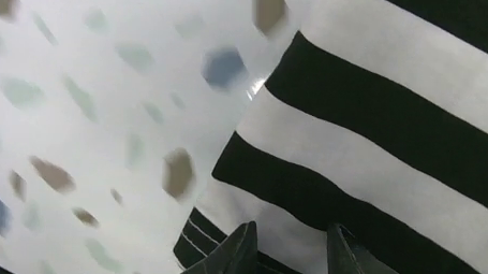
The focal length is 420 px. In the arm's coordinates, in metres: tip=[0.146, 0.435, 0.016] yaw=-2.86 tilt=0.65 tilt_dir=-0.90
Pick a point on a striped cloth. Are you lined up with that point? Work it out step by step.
Striped cloth: at (442, 112)
Where the gripper would land if lowered vertically: (294, 228)
Error right in the picture ~ 0.047 m
Error up in the picture ~ 0.044 m
Picture right, in the arm's axes = (cos(yaw), sin(yaw)) = (cos(-2.86), sin(-2.86)) = (-0.961, -0.278)
Picture up, in the arm's axes = (-sin(yaw), cos(yaw)) = (0.278, -0.961)
Move = error right * picture right + error up * picture up = 0.047 * (-0.961, -0.278) + 0.044 * (0.278, -0.961) = (-0.033, -0.055) m
Target = tip + move = (0.146, 0.435) + (-0.033, -0.055) = (0.113, 0.380) m
Length of the move = sqrt((-0.033)**2 + (-0.055)**2) = 0.064 m
Lined up (within 0.02 m)? 0.064 >= 0.02, so no
